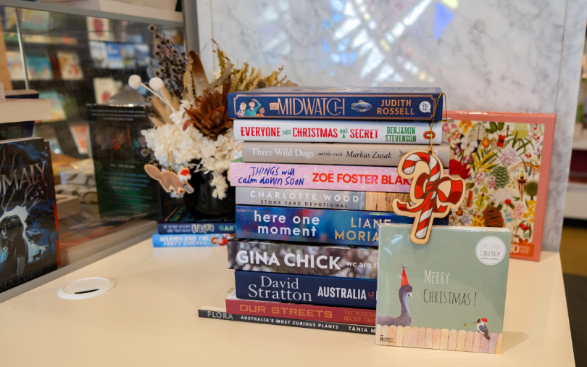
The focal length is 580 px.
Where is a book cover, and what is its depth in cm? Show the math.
Position in the image: (318, 177)
Endpoints: (231, 172), (446, 172)
Apparent span = 446 − 231 = 215 px
True span ≈ 22.0 cm
Depth = focal length × true span / apparent span = 580 × 22.0 / 215 = 59.3 cm
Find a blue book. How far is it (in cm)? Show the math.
Position in the image: (338, 103)
Endpoints: (228, 103), (441, 103)
Apparent span = 441 − 228 = 213 px
True span ≈ 21.2 cm
Depth = focal length × true span / apparent span = 580 × 21.2 / 213 = 57.7 cm
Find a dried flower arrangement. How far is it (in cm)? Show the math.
Position in the image: (195, 110)
Endpoints: (179, 194), (196, 54)
Apparent span = √((196 − 179)² + (194 − 54)²) = 141 px
True span ≈ 19.9 cm
Depth = focal length × true span / apparent span = 580 × 19.9 / 141 = 81.9 cm
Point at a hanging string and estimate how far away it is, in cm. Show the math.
Position in the image: (433, 120)
Endpoints: (428, 153), (443, 92)
Apparent span = √((443 − 428)² + (153 − 92)²) = 63 px
True span ≈ 6.1 cm
Depth = focal length × true span / apparent span = 580 × 6.1 / 63 = 56.2 cm
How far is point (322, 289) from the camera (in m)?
0.592
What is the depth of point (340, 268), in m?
0.585
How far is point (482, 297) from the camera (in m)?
0.542
